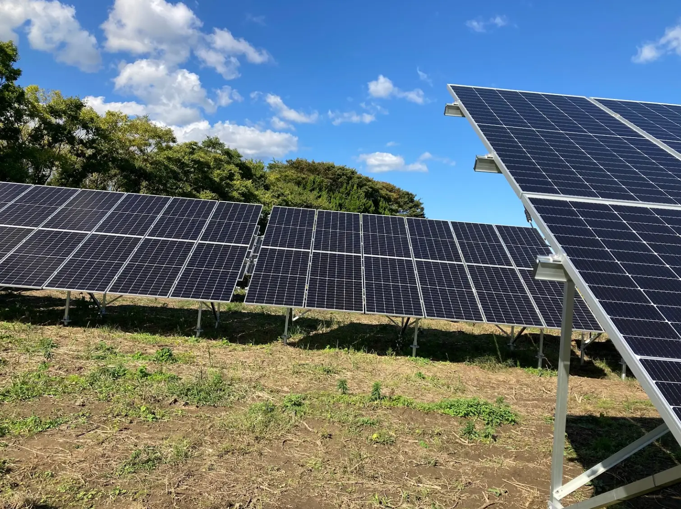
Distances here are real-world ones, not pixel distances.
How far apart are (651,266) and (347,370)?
762 centimetres

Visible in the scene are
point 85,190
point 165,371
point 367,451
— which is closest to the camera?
point 367,451

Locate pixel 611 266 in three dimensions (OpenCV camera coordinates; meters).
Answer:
(3.06, 0.14, 5.16)

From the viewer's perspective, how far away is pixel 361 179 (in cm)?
5716

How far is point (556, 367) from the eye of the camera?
13562 mm

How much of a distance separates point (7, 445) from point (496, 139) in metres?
9.28

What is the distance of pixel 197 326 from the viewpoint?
13.4m

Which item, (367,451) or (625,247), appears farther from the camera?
(367,451)

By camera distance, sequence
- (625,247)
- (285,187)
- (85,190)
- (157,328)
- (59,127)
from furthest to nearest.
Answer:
1. (285,187)
2. (59,127)
3. (85,190)
4. (157,328)
5. (625,247)

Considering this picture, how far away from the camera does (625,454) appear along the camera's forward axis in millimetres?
5602

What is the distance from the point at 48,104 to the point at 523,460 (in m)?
28.8

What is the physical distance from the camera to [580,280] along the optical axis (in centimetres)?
479

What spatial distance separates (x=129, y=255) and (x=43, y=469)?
8313 millimetres

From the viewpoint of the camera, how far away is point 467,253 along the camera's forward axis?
15.4 metres

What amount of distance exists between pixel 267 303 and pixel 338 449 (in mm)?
5484

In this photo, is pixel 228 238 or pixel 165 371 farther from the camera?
pixel 228 238

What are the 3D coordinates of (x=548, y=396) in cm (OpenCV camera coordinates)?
(501, 341, 1097)

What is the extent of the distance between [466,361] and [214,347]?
720 centimetres

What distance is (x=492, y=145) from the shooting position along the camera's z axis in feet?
26.1

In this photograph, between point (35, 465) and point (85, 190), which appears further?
point (85, 190)

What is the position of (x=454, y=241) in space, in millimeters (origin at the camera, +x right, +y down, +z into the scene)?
(4064, -473, 16203)

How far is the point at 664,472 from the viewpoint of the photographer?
13.9 ft

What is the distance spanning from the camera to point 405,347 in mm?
14070
